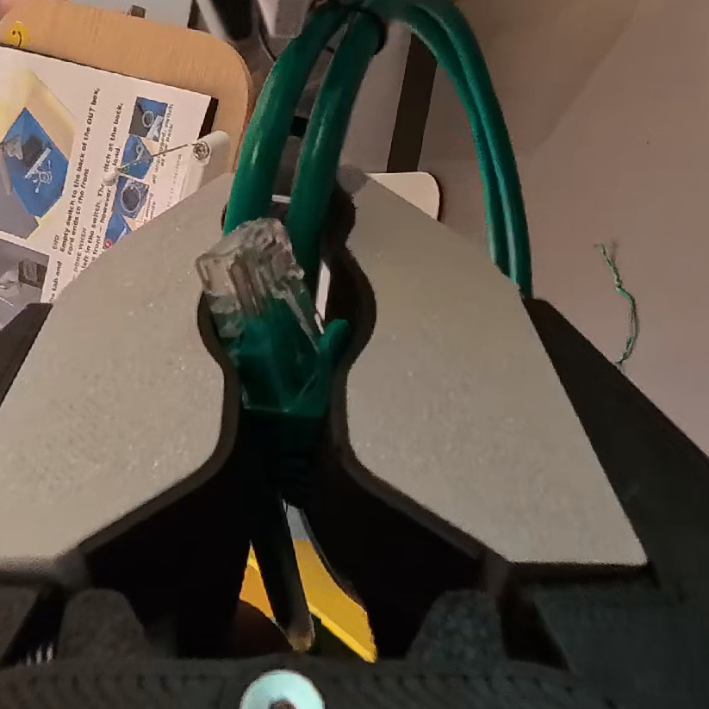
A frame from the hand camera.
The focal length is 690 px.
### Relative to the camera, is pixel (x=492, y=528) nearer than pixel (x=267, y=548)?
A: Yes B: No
A

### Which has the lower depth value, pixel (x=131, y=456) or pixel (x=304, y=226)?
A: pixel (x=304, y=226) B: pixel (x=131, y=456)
B

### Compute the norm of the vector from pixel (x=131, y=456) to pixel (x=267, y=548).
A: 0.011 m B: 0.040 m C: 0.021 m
B

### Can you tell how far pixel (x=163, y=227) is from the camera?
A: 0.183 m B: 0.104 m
B

